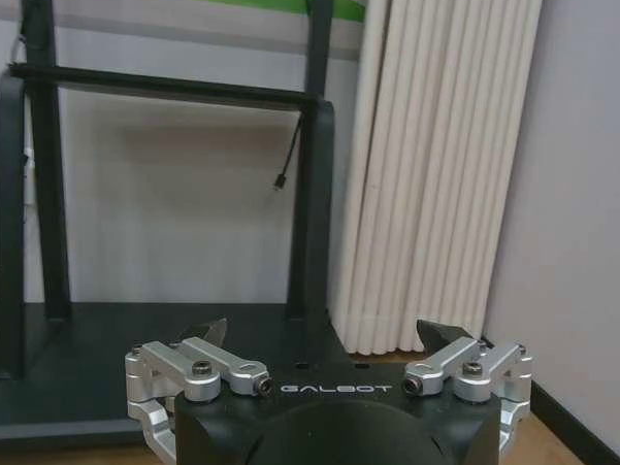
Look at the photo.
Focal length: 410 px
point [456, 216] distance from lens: 908 mm
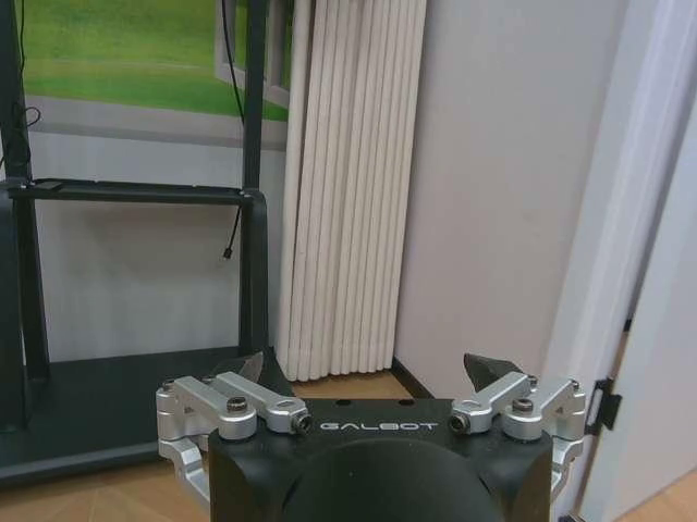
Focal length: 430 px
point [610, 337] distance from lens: 777 mm
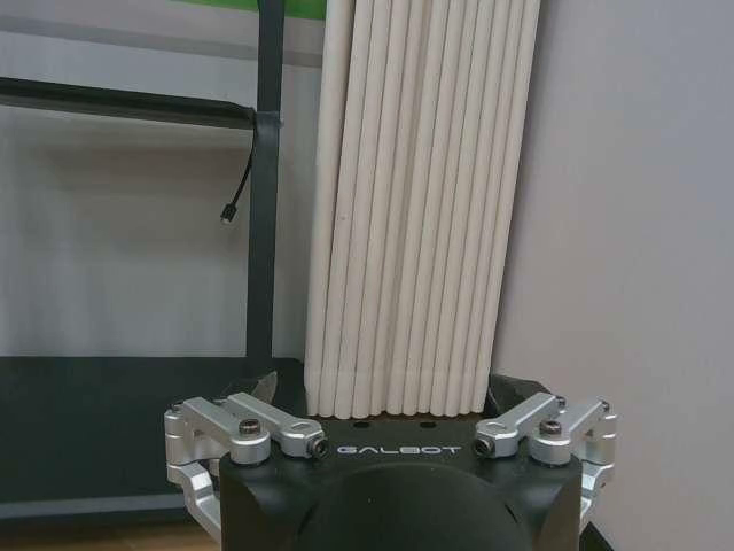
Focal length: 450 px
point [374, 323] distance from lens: 853 mm
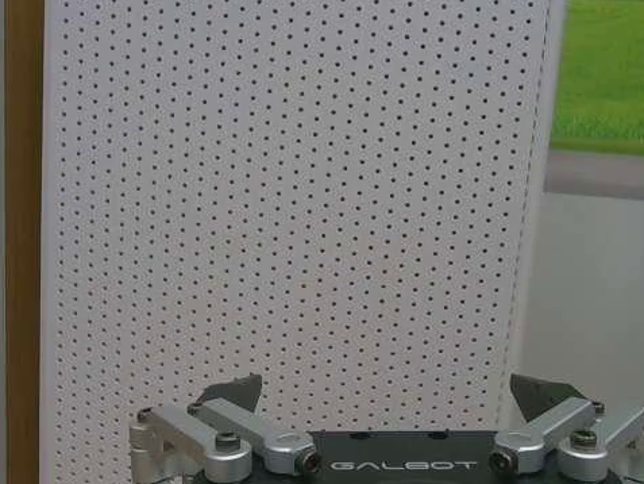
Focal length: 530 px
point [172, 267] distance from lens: 589 mm
